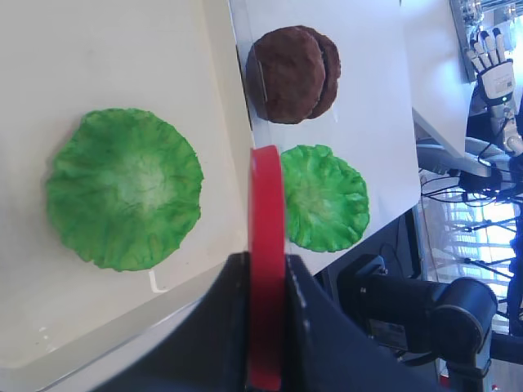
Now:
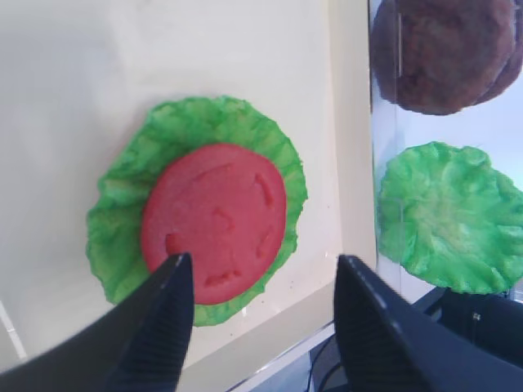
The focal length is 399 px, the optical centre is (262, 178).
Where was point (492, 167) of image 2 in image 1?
[333, 155]
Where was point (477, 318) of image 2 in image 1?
[363, 291]
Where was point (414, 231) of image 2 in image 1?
[297, 213]
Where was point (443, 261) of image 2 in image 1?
[318, 231]
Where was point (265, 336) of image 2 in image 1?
[189, 290]
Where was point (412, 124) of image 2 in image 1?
[286, 138]
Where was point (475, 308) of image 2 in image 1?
[362, 285]
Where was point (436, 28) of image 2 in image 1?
[282, 66]
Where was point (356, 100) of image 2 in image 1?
[239, 116]
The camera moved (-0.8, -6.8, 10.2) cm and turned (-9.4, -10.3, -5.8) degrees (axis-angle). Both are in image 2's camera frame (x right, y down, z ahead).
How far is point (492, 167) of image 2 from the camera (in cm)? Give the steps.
Same point in image 1: (333, 155)
Lens distortion: small
Without the rotation = (333, 155) rotated by (9.4, 10.3, 5.8) degrees = (419, 97)
Parallax in x = 419 - 492 = -73 px
Pixels from centre = 419 - 262 = 157 px
Depth = (focal length * move right - pixels from centre * move ahead) / parallax = (399 * (-0.8) - 157 * 10.2) / (-73) = (-319.2 - 1601.4) / (-73) = -1920.6 / (-73) = 26.3 cm
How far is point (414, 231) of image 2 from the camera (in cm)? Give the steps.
Same point in image 1: (297, 213)
Lens distortion: small
Without the rotation = (297, 213) rotated by (9.4, 10.3, 5.8) degrees = (371, 155)
Parallax in y = 155 - 231 = -76 px
Pixels from centre = 155 - 178 = -23 px
Depth = (focal length * move down - pixels from centre * move ahead) / parallax = (399 * (-6.8) - (-23) * 10.2) / (-76) = (-2713.2 - (-234.6)) / (-76) = -2478.6 / (-76) = 32.6 cm
